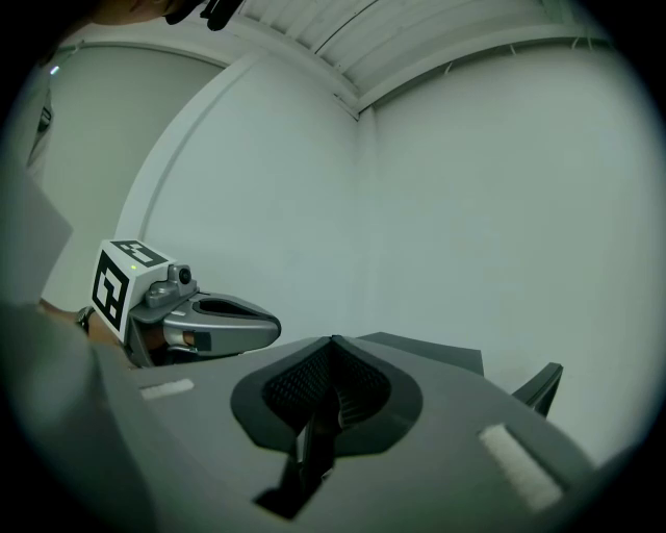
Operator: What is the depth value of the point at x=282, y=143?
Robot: approx. 63.0 cm
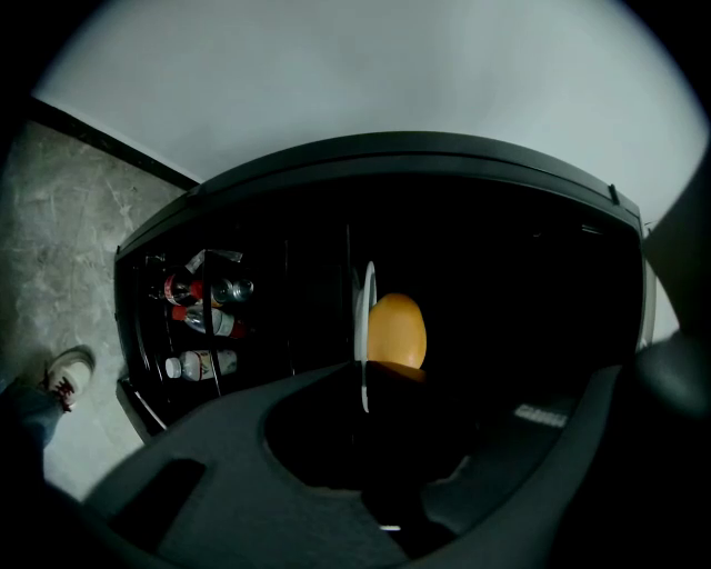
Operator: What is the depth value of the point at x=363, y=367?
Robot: approx. 10.0 cm
